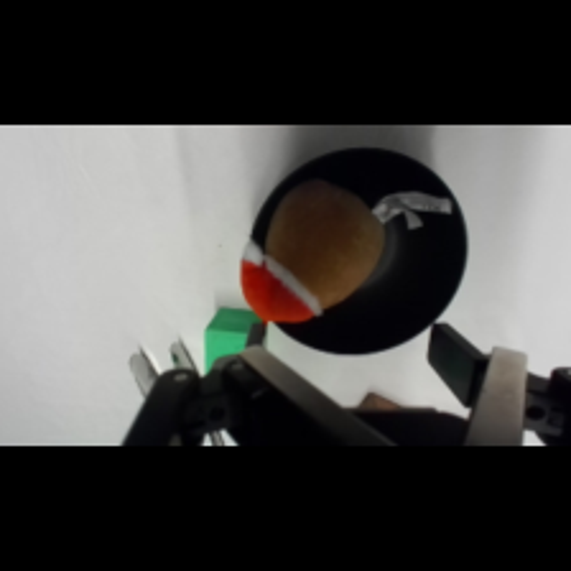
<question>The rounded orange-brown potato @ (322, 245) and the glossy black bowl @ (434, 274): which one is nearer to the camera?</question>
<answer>rounded orange-brown potato</answer>
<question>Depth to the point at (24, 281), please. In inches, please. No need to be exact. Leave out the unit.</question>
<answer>14</answer>
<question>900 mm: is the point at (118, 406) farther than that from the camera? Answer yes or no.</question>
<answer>no</answer>
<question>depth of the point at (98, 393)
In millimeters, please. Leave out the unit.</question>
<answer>398</answer>
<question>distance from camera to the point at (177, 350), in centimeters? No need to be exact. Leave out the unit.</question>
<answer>35</answer>
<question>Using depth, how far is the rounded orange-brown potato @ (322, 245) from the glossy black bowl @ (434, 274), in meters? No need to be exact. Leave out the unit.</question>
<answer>0.12</answer>
